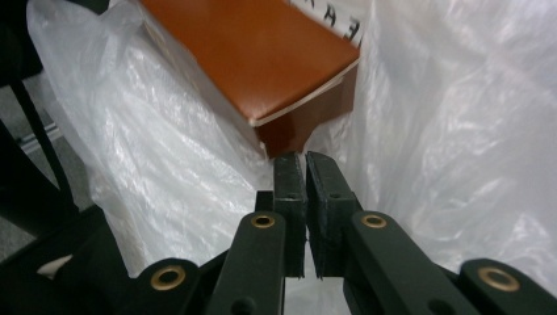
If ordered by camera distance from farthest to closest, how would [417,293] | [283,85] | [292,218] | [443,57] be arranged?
1. [443,57]
2. [283,85]
3. [292,218]
4. [417,293]

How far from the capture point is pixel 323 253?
3.10 inches

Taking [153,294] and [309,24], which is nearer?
[153,294]

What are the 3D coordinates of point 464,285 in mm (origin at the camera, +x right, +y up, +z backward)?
(38, -26, -57)

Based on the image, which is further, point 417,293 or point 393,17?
point 393,17

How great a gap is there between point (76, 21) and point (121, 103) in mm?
75

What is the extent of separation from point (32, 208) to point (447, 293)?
44.8 centimetres

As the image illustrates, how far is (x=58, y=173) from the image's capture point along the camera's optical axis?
357 millimetres

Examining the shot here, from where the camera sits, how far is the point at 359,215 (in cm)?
7.4

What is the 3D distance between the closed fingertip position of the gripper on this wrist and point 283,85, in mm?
42

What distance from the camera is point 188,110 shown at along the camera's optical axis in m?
0.17

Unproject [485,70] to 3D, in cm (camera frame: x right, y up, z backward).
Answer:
(12.4, 5.2, -16.9)

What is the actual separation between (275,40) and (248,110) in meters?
0.04

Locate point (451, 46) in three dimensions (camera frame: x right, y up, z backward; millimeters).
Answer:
(107, 68, -175)

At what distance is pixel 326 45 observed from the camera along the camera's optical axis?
0.449 feet

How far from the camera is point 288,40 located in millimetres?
137

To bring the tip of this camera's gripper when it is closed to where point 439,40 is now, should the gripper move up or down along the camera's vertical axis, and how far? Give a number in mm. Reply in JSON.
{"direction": "up", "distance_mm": 80}

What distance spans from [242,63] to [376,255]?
10.9 centimetres

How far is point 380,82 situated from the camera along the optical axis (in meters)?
0.18

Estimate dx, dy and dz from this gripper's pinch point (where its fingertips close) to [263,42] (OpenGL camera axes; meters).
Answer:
(-0.016, 0.063, -0.028)

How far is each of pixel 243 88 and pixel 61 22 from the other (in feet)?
0.53

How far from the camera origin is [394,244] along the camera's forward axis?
0.06m

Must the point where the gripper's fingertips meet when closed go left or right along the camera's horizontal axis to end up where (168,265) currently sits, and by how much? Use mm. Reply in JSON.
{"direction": "left", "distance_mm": 32}

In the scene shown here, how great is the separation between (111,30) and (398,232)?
0.22 m

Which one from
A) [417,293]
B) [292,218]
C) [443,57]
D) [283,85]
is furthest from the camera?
[443,57]

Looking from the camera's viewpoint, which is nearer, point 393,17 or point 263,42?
point 263,42

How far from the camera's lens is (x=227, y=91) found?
13.1 centimetres
